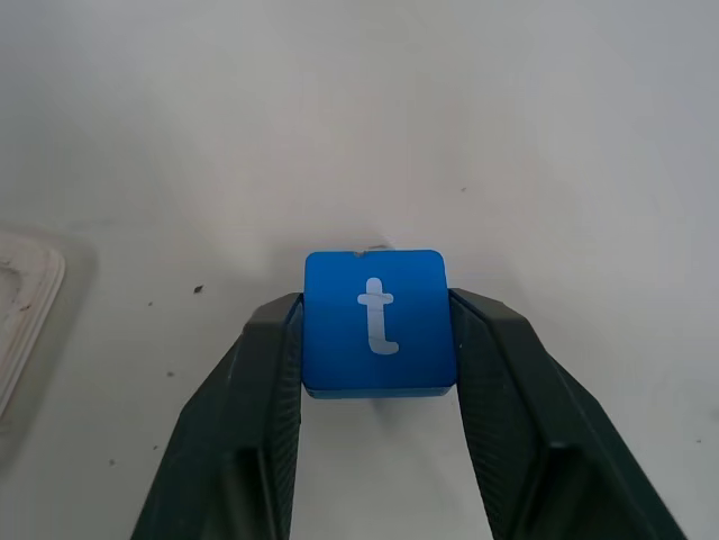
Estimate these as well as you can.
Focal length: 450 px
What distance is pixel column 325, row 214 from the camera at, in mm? approximately 146 millimeters
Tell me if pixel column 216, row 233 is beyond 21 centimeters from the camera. nope
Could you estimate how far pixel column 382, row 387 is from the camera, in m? approximately 0.089 meters
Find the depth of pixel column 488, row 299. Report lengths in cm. approximately 9.1 centimeters
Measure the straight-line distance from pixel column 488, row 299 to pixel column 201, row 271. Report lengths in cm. approximately 9.1 centimeters
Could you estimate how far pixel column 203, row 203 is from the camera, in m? approximately 0.150 meters
